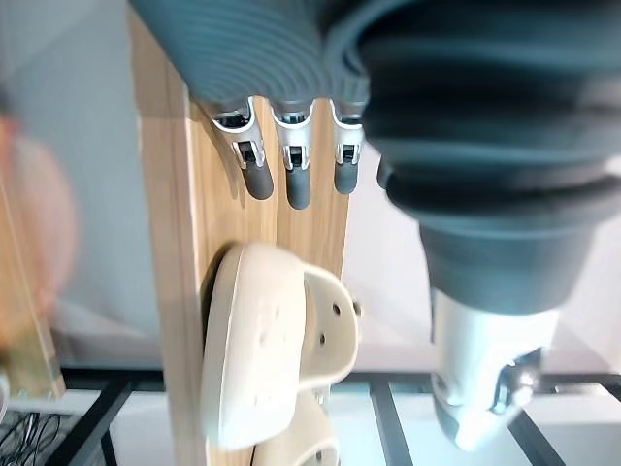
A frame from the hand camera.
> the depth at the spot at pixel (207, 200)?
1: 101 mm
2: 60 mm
1
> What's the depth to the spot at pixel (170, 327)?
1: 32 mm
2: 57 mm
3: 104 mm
3
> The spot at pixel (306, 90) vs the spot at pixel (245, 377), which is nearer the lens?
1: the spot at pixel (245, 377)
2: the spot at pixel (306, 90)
2
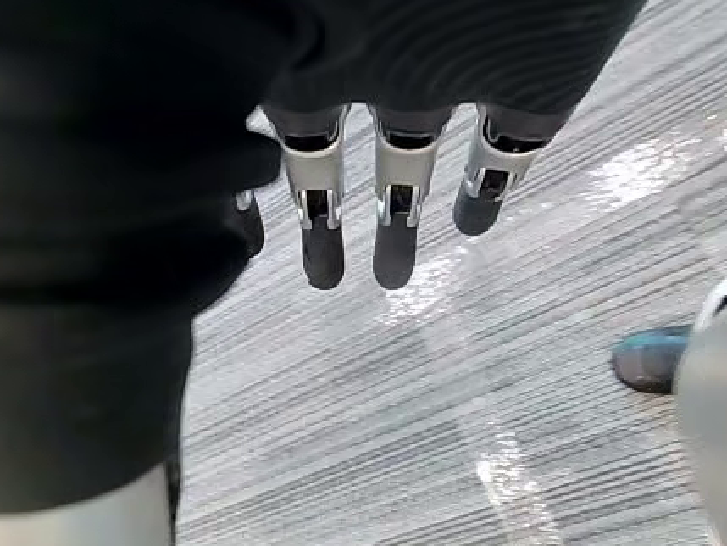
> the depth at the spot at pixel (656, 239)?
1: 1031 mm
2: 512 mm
2
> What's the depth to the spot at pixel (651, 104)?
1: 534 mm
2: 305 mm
1
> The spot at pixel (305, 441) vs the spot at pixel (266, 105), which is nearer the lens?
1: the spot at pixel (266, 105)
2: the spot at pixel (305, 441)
1
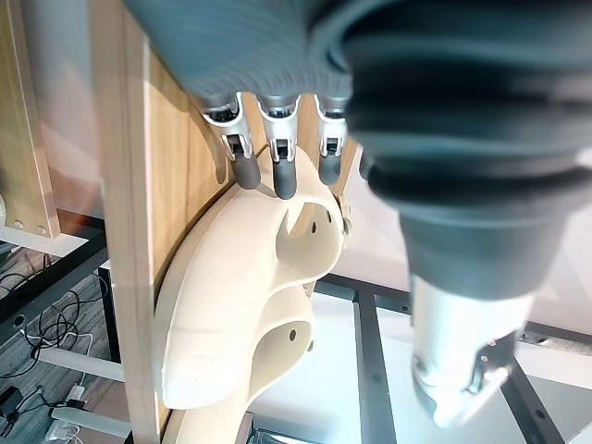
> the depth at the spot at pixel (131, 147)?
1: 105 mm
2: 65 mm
2
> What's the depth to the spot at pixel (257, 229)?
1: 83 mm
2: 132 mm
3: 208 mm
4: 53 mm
2
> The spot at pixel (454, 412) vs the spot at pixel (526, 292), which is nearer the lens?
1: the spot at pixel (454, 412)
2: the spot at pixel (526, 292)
2
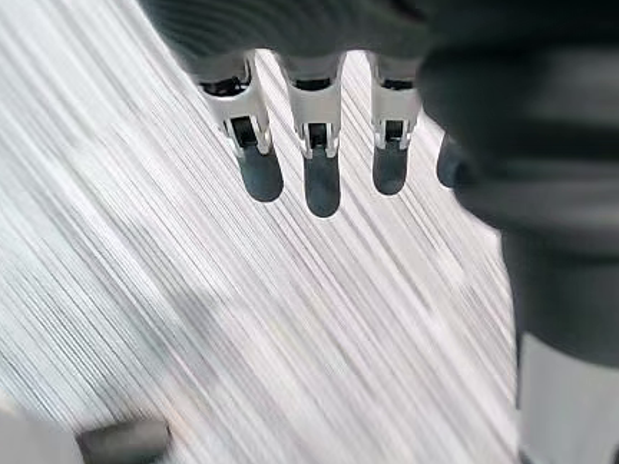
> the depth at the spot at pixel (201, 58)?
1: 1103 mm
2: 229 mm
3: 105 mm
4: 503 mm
3
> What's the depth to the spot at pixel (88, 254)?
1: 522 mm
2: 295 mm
1
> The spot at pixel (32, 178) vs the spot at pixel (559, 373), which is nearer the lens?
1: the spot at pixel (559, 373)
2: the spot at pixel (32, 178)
1
